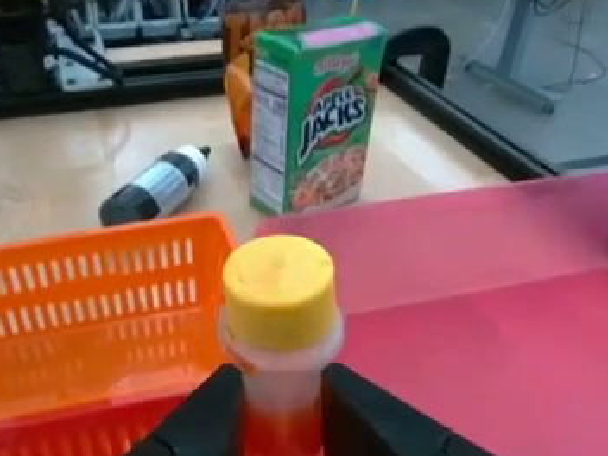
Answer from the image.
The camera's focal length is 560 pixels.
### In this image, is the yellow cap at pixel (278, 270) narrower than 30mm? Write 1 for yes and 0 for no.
1

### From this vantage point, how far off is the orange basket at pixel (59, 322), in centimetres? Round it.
30cm

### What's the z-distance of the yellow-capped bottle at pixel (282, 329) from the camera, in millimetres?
88mm

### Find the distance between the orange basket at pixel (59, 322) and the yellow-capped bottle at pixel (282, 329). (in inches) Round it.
9in

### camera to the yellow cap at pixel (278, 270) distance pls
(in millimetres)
91mm

